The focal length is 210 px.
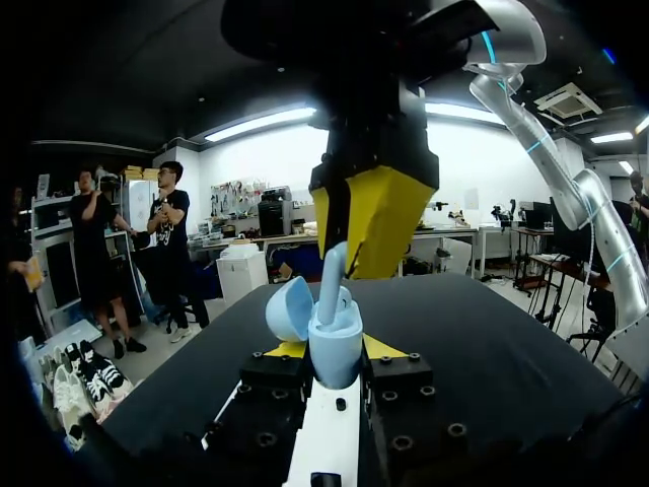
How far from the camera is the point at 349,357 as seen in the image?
0.082 meters

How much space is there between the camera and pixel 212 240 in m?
2.818

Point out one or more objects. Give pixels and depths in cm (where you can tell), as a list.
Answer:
- light blue earbud [332, 279]: 7.9 cm
- earbud case [336, 344]: 7.8 cm
- lid [288, 307]

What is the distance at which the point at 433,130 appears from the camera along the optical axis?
2.619m

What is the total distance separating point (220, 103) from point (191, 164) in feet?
3.971

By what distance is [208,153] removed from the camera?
10.008 feet

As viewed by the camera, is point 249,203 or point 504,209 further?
point 249,203

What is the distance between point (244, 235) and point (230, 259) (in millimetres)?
969

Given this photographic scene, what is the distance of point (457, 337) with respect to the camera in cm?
30.4

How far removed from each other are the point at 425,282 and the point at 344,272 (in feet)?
1.879

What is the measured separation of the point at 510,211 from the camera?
2.375m

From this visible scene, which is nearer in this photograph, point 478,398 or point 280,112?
point 478,398

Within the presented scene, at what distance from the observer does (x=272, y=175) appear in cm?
300.3

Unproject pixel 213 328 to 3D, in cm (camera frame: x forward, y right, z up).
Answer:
(39.4, -27.7, -16.0)

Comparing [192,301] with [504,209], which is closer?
[192,301]

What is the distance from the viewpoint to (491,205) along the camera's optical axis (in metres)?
2.661

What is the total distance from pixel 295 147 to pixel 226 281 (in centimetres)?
216.0

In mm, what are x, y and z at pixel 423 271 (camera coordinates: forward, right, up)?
(2661, 1105, -209)
